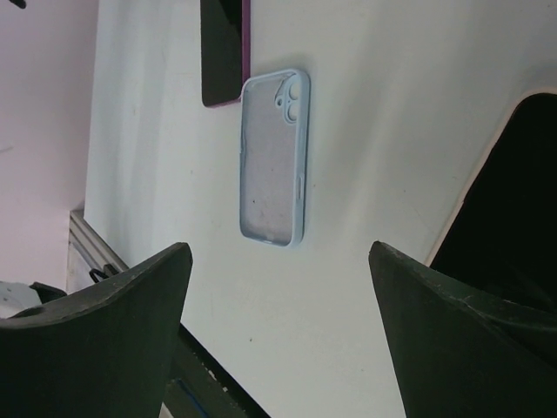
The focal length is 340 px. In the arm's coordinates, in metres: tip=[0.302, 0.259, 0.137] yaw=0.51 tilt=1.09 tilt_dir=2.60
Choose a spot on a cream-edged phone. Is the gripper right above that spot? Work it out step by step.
Cream-edged phone: at (513, 200)
Going straight down, the gripper lands at: (399, 227)
Offset right in the image ≈ 0.070 m
Offset up in the image ≈ 0.017 m
Image right, in the arm's axes = (cos(yaw), sin(yaw)) = (cos(0.51), sin(0.51)) = (0.873, 0.488)
Image up, in the arm's axes = (-sin(yaw), cos(yaw)) = (-0.488, 0.873)
Move = offset right × image right + offset up × image up = 0.070 × (0.873, 0.488) + 0.017 × (-0.488, 0.873) = (0.053, 0.049) m
Goal = tip + move = (0.302, 0.259) + (0.053, 0.049) = (0.355, 0.308) m
Distance to move = √(0.053² + 0.049²) = 0.072 m
Lined up (within 0.02 m)? 0.072 ≥ 0.02, so no
